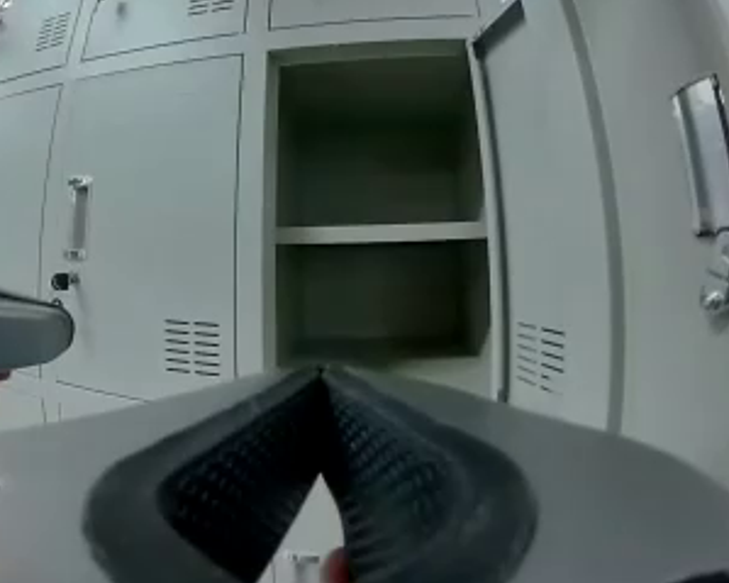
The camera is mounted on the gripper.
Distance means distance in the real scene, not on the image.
What distance separates the point at (x=47, y=325) from the point at (x=608, y=359)? Round it.
33 cm.
Q: distance between the point at (x=286, y=379) and the point at (x=630, y=42)? Round it.
29 cm.
Not the pixel distance, the real one: how far is the point at (x=649, y=84) from the point at (x=644, y=20)? Round it.
4 cm.
What's the depth of the point at (x=630, y=42) in this frame? Round it.
19 cm.
Am I right that the point at (x=644, y=20) is closer to the camera than the point at (x=286, y=379), or not?
No.
How far is the point at (x=649, y=84) from me, looking through this camera? Round it.
18 cm.
Which object, the point at (x=125, y=203) or the point at (x=608, y=359), has more distance to the camera?
The point at (x=125, y=203).
